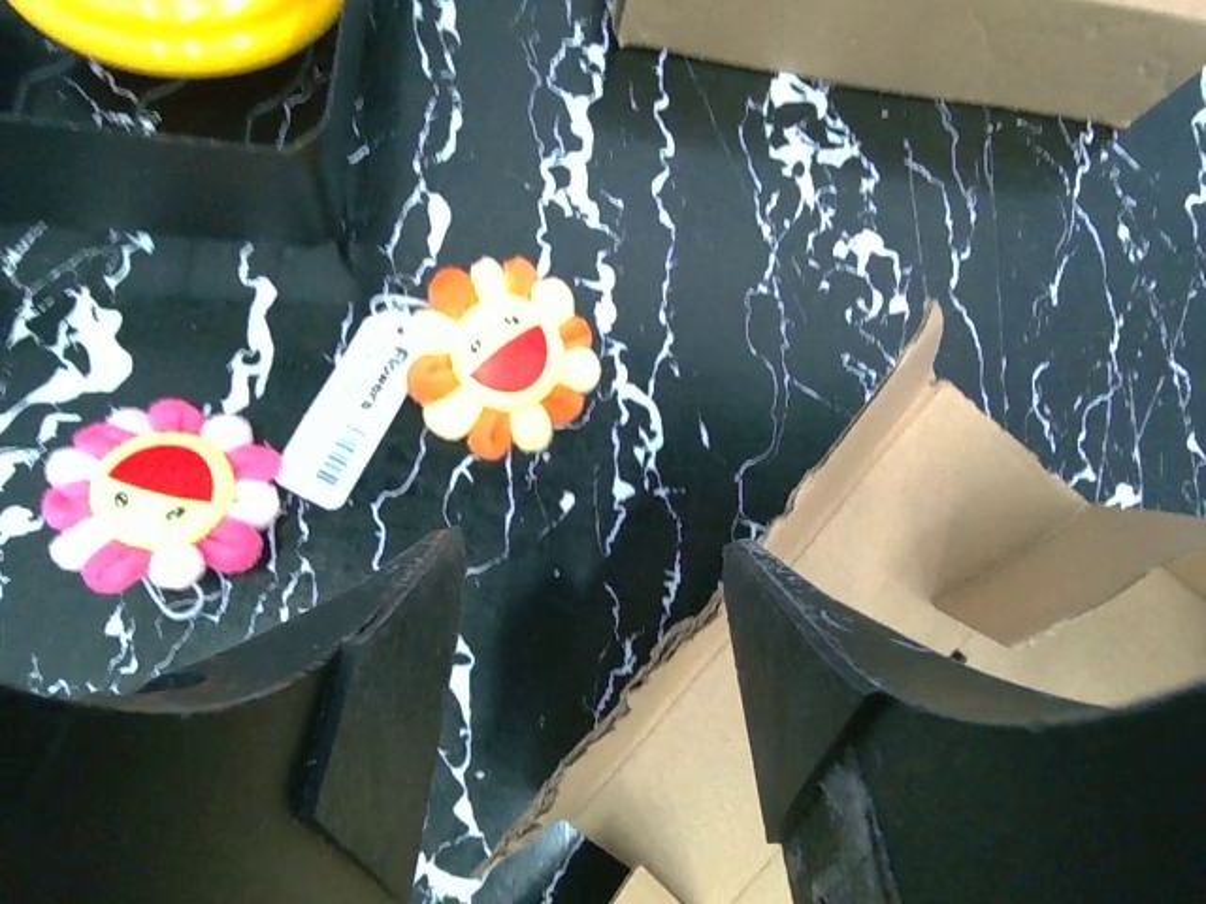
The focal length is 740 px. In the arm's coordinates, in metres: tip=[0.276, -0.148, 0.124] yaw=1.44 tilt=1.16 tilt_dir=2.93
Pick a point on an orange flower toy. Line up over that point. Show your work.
Orange flower toy: at (504, 371)
Where the gripper would land: (544, 605)
Offset right in the image ≈ -0.018 m
Offset up in the image ≈ 0.077 m
Image right, in the arm's axes = (cos(yaw), sin(yaw)) = (cos(1.44), sin(1.44)) = (0.130, 0.991)
Image up, in the arm's axes = (-sin(yaw), cos(yaw)) = (-0.991, 0.130)
Move = offset right × image right + offset up × image up = -0.018 × (0.130, 0.991) + 0.077 × (-0.991, 0.130) = (-0.079, -0.008) m
Target = tip + move = (0.276, -0.148) + (-0.079, -0.008) = (0.197, -0.156) m
Distance to move = √((-0.079)² + (-0.008)²) = 0.079 m
Lined up already (within 0.02 m)? 0.079 ≥ 0.02, so no
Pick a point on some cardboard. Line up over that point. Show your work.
Cardboard: at (1103, 61)
Where the gripper would land: (544, 605)
Offset right in the image ≈ 0.236 m
Offset up in the image ≈ 0.239 m
Image right, in the arm's axes = (cos(yaw), sin(yaw)) = (cos(1.44), sin(1.44)) = (0.130, 0.991)
Image up, in the arm's axes = (-sin(yaw), cos(yaw)) = (-0.991, 0.130)
Move = offset right × image right + offset up × image up = 0.236 × (0.130, 0.991) + 0.239 × (-0.991, 0.130) = (-0.206, 0.265) m
Target = tip + move = (0.276, -0.148) + (-0.206, 0.265) = (0.070, 0.117) m
Distance to move = √((-0.206)² + 0.265²) = 0.336 m
Lined up already (within 0.02 m)? 0.336 ≥ 0.02, so no
